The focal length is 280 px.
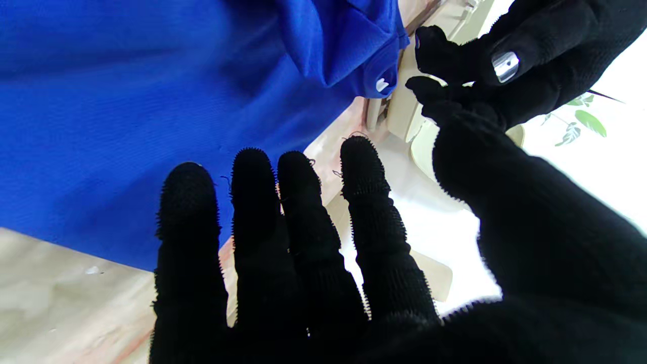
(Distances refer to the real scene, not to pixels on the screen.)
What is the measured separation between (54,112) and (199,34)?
0.069 metres

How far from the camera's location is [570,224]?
0.052 m

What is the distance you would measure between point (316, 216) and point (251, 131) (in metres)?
0.142

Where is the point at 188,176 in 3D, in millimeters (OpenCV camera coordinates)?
(-46, -2, 93)

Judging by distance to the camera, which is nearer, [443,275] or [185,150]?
[185,150]

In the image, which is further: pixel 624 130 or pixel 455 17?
pixel 624 130

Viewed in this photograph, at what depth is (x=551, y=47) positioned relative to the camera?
14.6 centimetres

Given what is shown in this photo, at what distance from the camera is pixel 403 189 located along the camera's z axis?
1.895 feet

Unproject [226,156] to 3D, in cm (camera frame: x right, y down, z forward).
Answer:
(-7.7, -1.9, 21.4)

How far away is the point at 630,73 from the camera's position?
87.7 cm

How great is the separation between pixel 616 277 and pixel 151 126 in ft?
0.604

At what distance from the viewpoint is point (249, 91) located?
0.638 feet

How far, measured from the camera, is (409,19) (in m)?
0.385

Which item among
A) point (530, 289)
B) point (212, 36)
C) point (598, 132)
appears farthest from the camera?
point (598, 132)

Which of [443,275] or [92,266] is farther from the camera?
[443,275]

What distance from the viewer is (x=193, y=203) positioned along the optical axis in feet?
0.304

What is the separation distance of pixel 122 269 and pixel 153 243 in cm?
2.4

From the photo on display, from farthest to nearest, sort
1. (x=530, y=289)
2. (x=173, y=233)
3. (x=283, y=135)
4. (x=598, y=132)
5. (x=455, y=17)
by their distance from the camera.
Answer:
(x=598, y=132) → (x=455, y=17) → (x=283, y=135) → (x=173, y=233) → (x=530, y=289)

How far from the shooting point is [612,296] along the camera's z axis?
4.5 cm

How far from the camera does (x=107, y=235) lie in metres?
0.164

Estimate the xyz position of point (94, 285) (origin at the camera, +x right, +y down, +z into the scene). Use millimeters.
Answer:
(-149, 67, 175)

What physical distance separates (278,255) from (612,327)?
0.256 ft

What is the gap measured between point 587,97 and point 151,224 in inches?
50.38
